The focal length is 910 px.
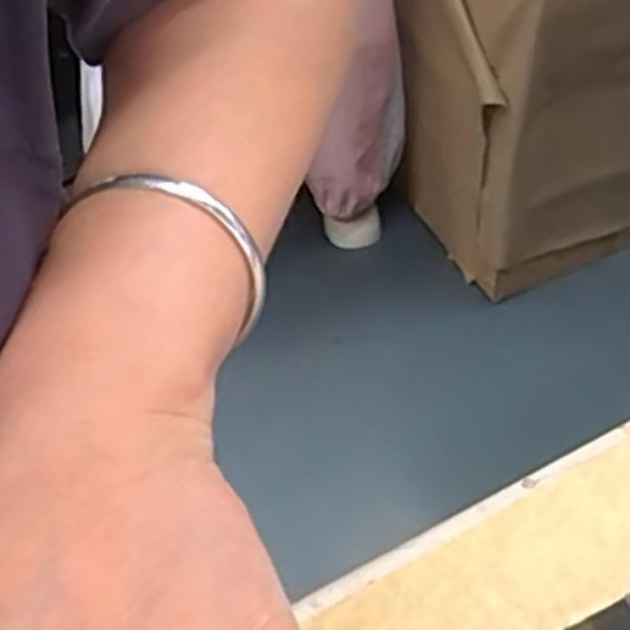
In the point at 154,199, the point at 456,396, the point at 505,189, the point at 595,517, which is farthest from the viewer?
the point at 456,396

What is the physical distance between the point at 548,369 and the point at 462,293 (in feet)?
0.575

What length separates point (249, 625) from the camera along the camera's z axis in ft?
0.657

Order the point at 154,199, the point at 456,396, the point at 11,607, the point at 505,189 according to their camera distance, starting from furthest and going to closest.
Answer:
the point at 456,396 → the point at 505,189 → the point at 154,199 → the point at 11,607

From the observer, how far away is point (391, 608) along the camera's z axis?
0.812 feet

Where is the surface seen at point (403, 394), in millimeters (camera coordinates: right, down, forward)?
(140, 124, 1427)

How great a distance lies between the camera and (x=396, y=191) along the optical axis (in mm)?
1422

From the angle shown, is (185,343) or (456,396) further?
(456,396)

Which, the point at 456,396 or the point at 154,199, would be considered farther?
the point at 456,396

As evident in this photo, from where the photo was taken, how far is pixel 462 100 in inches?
45.13

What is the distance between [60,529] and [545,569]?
0.133 metres

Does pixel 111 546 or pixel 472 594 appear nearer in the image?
pixel 111 546

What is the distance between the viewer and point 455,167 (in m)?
1.242

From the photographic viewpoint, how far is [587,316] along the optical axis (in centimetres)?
137.9

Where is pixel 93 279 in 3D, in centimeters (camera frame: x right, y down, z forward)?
(-5.3, -0.9, 21.8)

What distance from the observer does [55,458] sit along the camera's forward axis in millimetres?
201

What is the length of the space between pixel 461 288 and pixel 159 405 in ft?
4.000

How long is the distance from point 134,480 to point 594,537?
0.439 ft

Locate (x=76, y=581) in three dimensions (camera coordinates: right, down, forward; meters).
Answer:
(-0.050, 0.055, 0.190)

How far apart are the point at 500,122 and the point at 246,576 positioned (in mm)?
974

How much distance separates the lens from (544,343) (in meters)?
1.387

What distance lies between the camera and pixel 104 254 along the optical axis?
224mm

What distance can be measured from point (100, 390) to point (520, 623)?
128 millimetres
